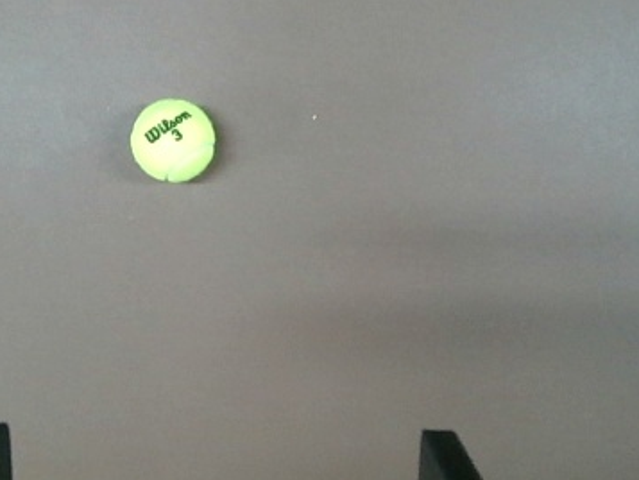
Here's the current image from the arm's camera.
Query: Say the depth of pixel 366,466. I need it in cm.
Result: approx. 65.4 cm
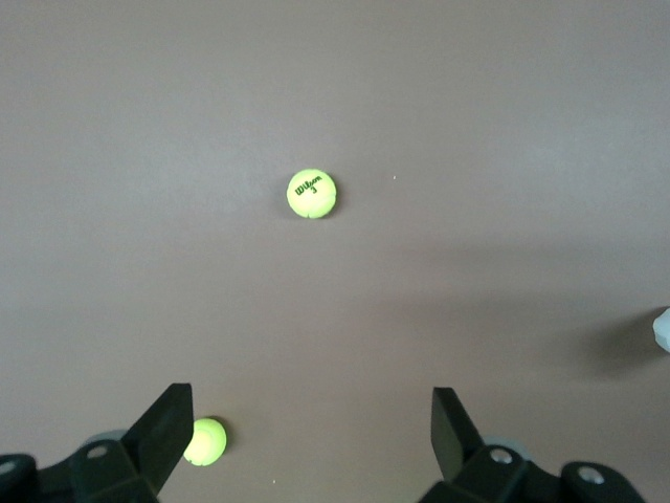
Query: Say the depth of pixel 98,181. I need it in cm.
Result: approx. 61.8 cm
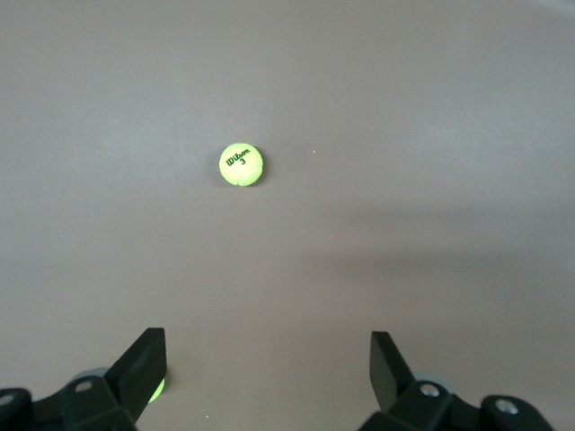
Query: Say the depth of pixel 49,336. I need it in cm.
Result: approx. 62.8 cm
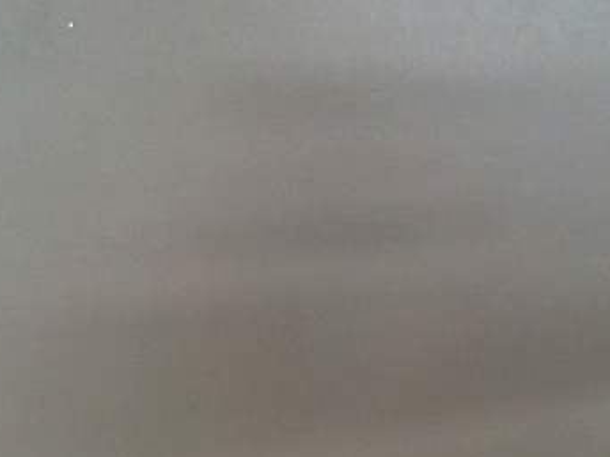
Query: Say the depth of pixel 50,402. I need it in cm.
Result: approx. 52.8 cm
